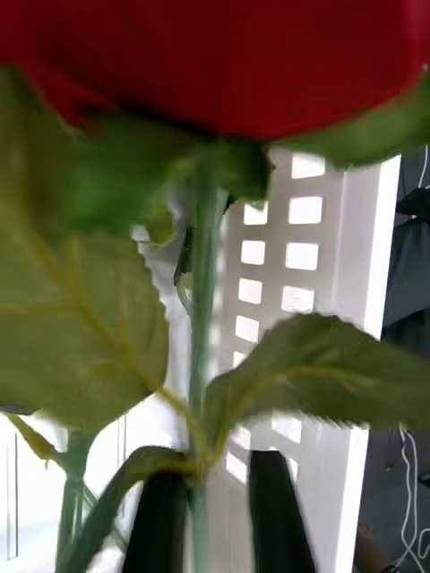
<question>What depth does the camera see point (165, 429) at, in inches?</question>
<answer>9.1 in.</answer>
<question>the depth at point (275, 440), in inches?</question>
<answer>8.4 in or so.</answer>
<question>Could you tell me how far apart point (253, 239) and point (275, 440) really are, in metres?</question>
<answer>About 0.126 m, straight-line.</answer>
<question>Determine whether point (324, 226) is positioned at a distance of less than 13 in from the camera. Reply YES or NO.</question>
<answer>YES</answer>
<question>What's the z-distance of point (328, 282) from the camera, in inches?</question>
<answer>Looks like 7.2 in.</answer>
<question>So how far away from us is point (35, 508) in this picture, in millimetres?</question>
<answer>Close to 194 mm.</answer>
